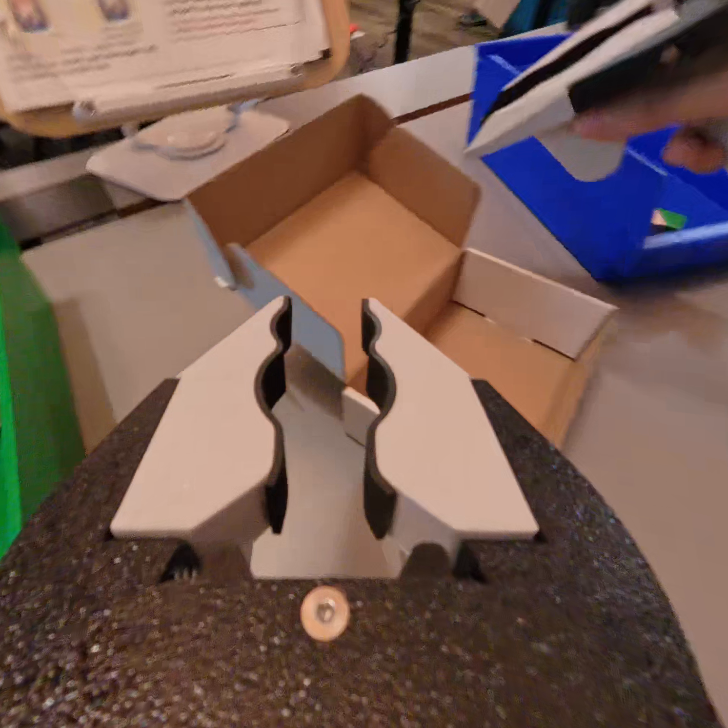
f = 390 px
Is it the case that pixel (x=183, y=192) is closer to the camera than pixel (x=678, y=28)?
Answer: no
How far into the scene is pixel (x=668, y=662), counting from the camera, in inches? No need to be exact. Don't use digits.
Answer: two inches
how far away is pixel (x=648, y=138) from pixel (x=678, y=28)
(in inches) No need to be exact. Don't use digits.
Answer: sixteen inches
